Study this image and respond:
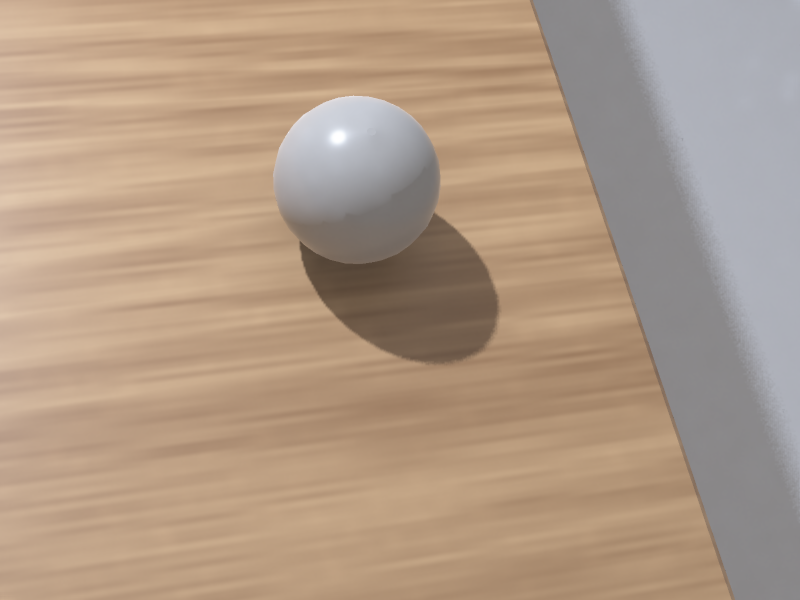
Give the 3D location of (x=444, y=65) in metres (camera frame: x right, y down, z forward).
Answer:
(0.013, -0.068, 0.450)

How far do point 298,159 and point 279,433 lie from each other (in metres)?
0.068

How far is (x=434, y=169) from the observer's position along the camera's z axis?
0.390 meters

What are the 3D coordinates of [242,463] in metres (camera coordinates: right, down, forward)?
(-0.038, 0.040, 0.378)

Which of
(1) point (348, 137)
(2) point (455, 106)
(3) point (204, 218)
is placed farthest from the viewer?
(2) point (455, 106)

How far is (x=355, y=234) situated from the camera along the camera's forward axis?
383 mm

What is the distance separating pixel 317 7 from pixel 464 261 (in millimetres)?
92

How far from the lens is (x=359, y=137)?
1.244 feet

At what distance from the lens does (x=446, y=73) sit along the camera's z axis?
0.449 m

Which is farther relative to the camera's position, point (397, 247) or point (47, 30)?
point (47, 30)

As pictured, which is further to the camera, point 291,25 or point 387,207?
point 291,25

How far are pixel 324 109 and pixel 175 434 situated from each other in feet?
0.289

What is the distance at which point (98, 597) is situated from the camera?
13.97 inches

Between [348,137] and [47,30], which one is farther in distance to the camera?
[47,30]

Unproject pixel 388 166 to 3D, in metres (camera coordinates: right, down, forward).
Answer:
(-0.003, -0.032, 0.379)

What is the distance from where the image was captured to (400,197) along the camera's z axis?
0.381 meters

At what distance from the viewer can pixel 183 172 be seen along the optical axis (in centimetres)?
41.5

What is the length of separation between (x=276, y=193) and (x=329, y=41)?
72 millimetres

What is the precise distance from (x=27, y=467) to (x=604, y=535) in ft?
0.463

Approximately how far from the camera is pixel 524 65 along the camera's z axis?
1.495 ft

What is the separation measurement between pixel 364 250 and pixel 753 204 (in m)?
0.950

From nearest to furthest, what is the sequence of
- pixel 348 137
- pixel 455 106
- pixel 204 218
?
pixel 348 137
pixel 204 218
pixel 455 106

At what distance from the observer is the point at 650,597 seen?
380 millimetres
